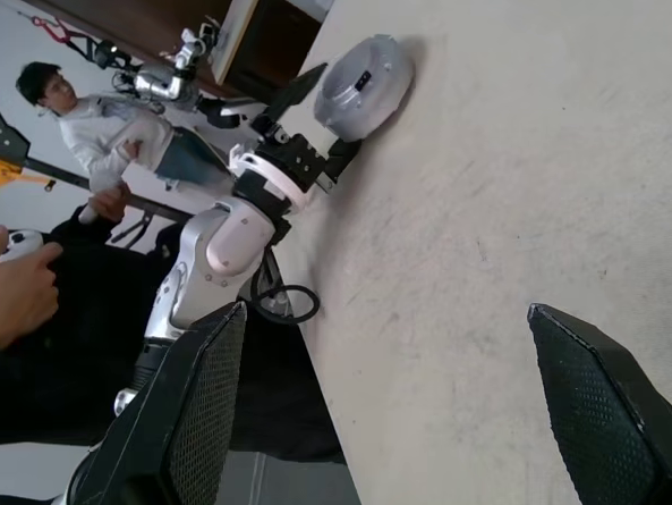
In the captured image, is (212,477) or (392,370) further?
(392,370)

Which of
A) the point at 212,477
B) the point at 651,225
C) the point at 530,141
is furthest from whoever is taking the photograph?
the point at 530,141

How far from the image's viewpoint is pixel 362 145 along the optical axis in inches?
13.78

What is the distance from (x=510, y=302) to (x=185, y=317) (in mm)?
217

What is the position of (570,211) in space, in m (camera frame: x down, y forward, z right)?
(-0.017, 0.182, 0.097)

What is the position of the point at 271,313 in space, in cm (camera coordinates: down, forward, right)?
(5.0, 36.8, -5.3)

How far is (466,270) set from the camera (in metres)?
0.221

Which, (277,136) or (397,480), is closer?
(397,480)

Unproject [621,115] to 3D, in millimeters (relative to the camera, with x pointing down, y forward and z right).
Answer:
(-55, 175, 114)

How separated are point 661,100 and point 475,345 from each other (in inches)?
4.78

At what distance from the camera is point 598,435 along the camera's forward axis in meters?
0.074

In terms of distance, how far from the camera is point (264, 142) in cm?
33.1

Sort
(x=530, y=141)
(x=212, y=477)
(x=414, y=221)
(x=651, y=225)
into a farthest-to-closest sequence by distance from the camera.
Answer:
(x=414, y=221)
(x=530, y=141)
(x=651, y=225)
(x=212, y=477)

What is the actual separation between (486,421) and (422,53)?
0.811 ft

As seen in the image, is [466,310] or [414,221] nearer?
[466,310]

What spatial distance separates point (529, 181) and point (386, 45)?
0.169 metres

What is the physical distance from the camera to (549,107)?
0.673ft

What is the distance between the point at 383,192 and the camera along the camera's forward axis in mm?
305

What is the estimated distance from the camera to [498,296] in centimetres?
20.1

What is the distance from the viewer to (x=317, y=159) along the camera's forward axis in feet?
1.126

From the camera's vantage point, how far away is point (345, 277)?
31.6 cm

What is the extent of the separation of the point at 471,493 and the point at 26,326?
45.6 centimetres

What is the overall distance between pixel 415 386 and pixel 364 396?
0.044 meters
